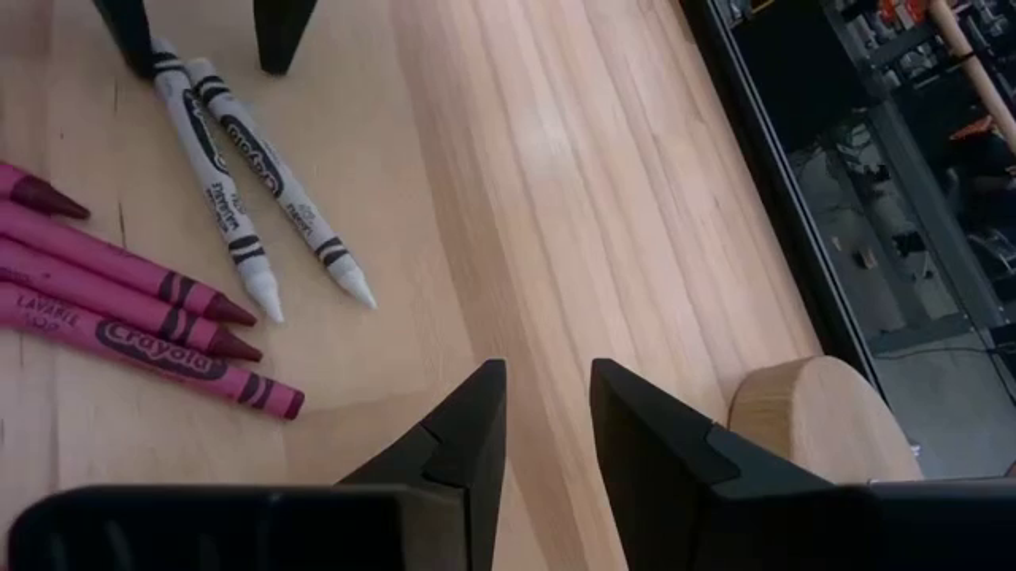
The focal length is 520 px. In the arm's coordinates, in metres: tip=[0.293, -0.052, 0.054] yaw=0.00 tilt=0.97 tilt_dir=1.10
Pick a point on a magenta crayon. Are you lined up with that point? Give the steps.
Magenta crayon: pixel (40, 232)
Spot straight below the gripper: (417, 429)
Error right in the picture ≈ -0.102 m
Error up in the picture ≈ 0.031 m
Picture right, in the arm's axes = (cos(yaw), sin(yaw)) = (cos(0.00), sin(0.00)) = (1.000, 0.000)
Picture up, in the arm's axes = (-sin(yaw), cos(yaw)) = (0.000, 1.000)
Move = error right × picture right + error up × picture up = -0.102 × (1.000, 0.000) + 0.031 × (0.000, 1.000) = (-0.102, 0.031) m
Target = tip + move = (0.293, -0.052) + (-0.102, 0.031) = (0.191, -0.021) m
Distance to move = √((-0.102)² + 0.031²) = 0.107 m
Lined up (within 0.02 m)? 0.107 ≥ 0.02, so no
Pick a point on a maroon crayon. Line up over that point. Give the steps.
Maroon crayon: pixel (26, 189)
Spot straight below the gripper: (417, 429)
Error right in the picture ≈ -0.108 m
Error up in the picture ≈ 0.041 m
Picture right, in the arm's axes = (cos(yaw), sin(yaw)) = (cos(0.00), sin(0.00)) = (1.000, 0.000)
Picture up, in the arm's axes = (-sin(yaw), cos(yaw)) = (0.000, 1.000)
Move = error right × picture right + error up × picture up = -0.108 × (1.000, 0.000) + 0.041 × (0.000, 1.000) = (-0.108, 0.041) m
Target = tip + move = (0.293, -0.052) + (-0.108, 0.041) = (0.185, -0.011) m
Distance to move = √((-0.108)² + 0.041²) = 0.116 m
Lined up already (within 0.02 m)? 0.116 ≥ 0.02, so no
